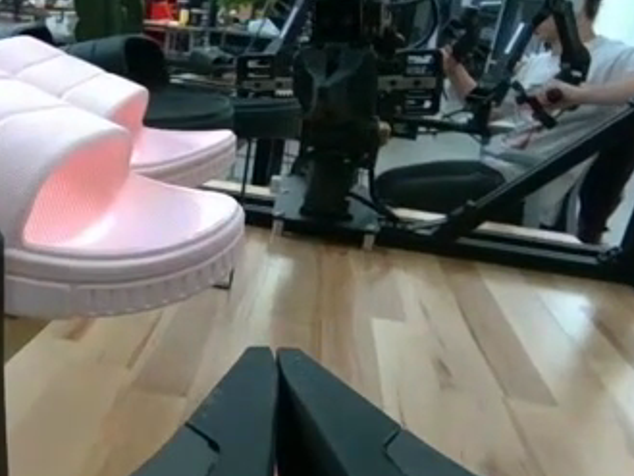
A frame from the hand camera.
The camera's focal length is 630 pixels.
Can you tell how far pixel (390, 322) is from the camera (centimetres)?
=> about 56.7 cm
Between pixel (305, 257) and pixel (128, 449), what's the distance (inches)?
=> about 14.7 in
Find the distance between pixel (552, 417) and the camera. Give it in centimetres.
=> about 46.4 cm
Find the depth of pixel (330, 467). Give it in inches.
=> about 2.8 in
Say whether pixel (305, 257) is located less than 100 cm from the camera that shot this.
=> yes
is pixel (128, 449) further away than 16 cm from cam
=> yes
